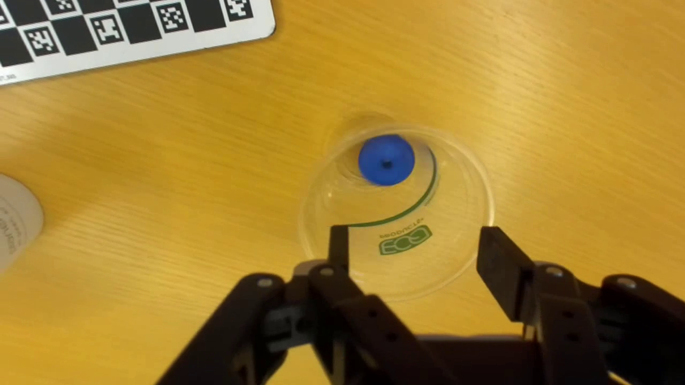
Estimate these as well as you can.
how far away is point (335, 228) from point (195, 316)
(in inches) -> 9.2 in
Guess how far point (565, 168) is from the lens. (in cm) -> 30.1 cm
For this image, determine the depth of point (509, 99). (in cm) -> 27.6 cm
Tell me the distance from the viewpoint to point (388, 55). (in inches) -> 10.2 in
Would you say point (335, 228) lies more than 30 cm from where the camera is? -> No
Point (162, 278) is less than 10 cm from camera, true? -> No
